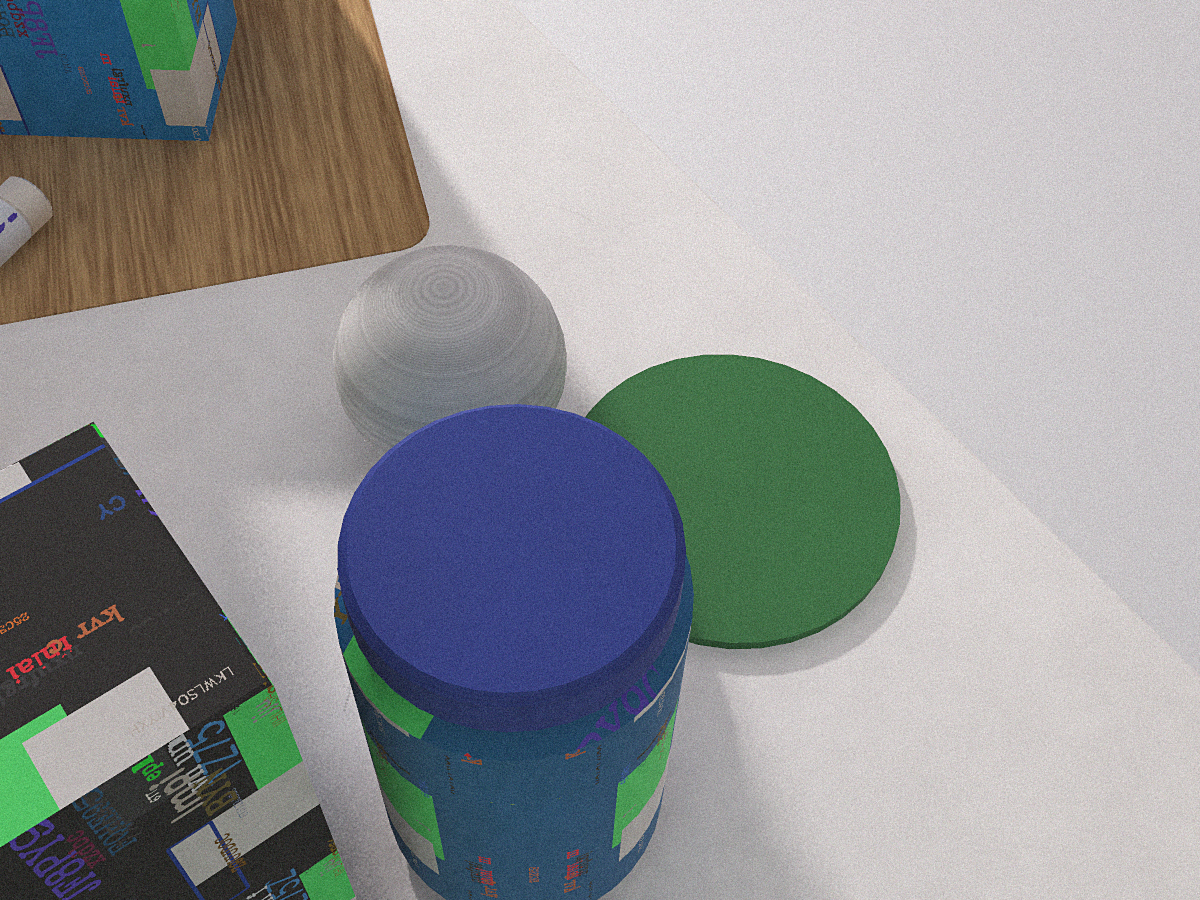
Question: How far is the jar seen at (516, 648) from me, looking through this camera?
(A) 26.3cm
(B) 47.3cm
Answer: (A) 26.3cm

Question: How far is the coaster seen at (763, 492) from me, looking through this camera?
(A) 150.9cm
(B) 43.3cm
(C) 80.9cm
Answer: (B) 43.3cm

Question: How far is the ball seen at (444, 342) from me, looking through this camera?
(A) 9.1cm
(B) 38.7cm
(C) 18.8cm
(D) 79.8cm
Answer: (B) 38.7cm

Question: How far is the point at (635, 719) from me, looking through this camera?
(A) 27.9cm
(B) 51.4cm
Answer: (A) 27.9cm

